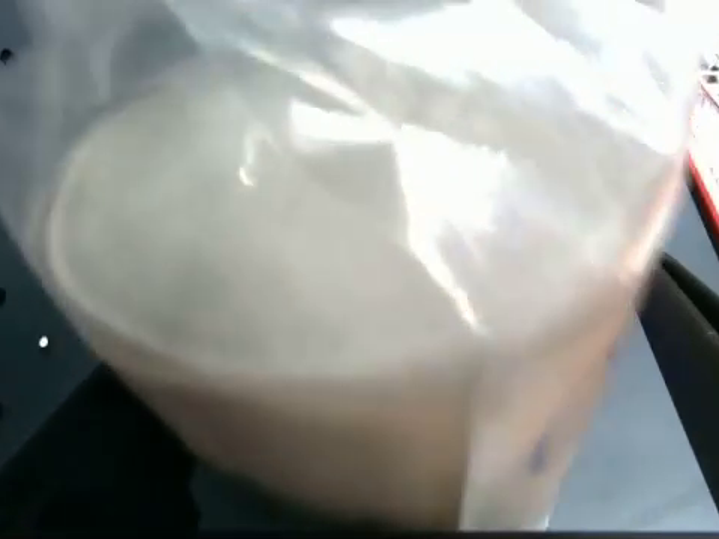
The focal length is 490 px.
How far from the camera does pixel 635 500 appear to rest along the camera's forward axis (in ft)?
0.64

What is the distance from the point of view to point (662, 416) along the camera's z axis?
215mm

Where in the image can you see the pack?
[357, 285]

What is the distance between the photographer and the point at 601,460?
0.21 m

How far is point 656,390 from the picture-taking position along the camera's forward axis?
22.5 cm

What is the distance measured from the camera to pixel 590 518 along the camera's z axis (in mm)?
192

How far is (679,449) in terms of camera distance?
20.4cm

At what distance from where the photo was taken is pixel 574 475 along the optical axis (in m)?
0.20
